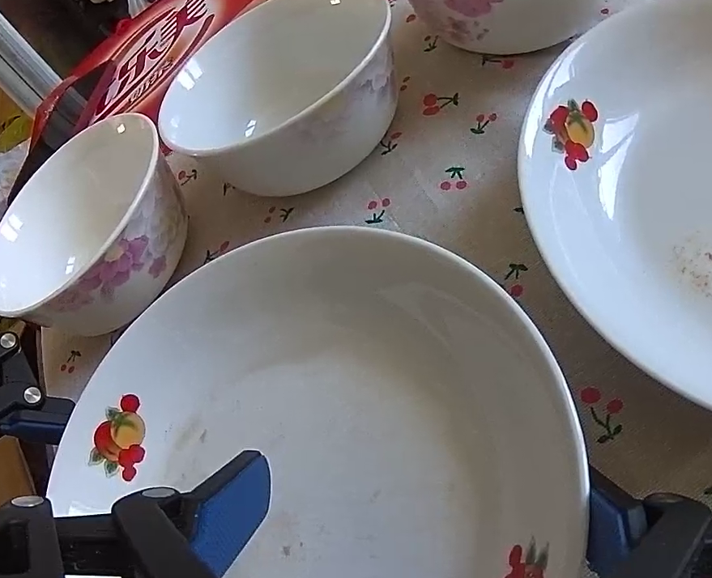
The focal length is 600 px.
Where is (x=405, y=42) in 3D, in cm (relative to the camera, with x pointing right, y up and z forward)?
(2.3, 12.6, 28.9)

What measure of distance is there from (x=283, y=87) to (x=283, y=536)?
0.20 m

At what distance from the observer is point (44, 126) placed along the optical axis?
0.53 m

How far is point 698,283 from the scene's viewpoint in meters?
0.17

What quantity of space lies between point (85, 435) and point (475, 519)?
12.5 cm

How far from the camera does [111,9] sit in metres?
1.09

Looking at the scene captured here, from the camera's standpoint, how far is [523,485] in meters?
0.13

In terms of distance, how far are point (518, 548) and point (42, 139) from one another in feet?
1.81

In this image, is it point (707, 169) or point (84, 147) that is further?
point (84, 147)

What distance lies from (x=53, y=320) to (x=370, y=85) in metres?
0.16

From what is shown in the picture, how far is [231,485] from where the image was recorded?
11.4cm

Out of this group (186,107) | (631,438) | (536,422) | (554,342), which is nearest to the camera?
(536,422)

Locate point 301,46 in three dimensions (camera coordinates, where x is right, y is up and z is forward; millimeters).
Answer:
(-27, 114, 269)

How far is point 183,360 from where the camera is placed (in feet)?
0.63

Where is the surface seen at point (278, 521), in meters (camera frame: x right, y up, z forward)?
(-0.023, -0.067, 0.165)

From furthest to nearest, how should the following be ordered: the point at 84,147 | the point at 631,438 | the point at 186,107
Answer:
the point at 84,147 → the point at 186,107 → the point at 631,438

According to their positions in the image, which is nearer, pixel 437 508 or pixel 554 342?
pixel 437 508

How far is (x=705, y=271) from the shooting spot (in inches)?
6.52

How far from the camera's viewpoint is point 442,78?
0.862 ft

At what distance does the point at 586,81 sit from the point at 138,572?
19.8 centimetres

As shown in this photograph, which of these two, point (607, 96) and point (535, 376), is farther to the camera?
point (607, 96)

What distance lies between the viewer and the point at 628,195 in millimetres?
185

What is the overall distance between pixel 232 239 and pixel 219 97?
0.07 meters
